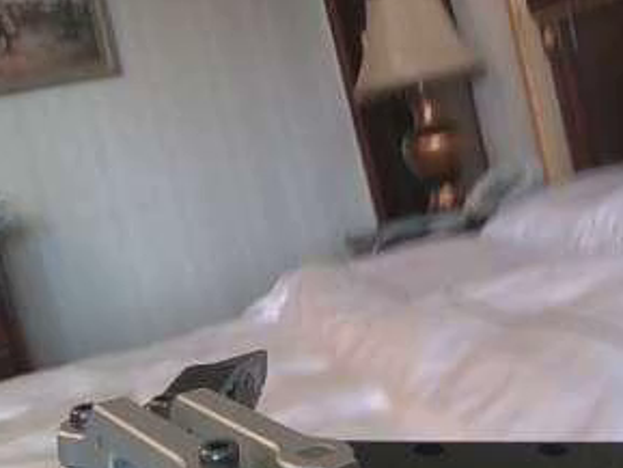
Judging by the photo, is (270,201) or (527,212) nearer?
(527,212)

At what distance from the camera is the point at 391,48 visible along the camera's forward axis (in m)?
2.562

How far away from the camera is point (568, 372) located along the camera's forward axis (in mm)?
765

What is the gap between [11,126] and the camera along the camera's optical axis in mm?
3560

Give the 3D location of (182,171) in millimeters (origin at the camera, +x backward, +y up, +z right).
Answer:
(-3760, 276, -547)

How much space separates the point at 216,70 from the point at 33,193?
91.4 cm

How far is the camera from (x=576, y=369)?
30.05 inches

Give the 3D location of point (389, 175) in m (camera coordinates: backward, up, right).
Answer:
(-3.887, 0.270, 0.364)

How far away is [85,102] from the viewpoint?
3634mm

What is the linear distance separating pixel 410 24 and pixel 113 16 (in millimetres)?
1603

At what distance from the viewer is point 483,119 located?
279.5cm

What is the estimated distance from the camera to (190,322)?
3797mm

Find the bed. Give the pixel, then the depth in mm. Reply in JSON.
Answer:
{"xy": [613, 322], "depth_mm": 842}

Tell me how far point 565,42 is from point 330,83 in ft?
6.201

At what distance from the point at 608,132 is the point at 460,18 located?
85.3 cm

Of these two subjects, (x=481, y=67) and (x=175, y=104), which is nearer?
(x=481, y=67)

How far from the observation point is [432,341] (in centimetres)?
102.7

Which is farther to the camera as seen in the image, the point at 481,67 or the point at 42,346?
the point at 42,346
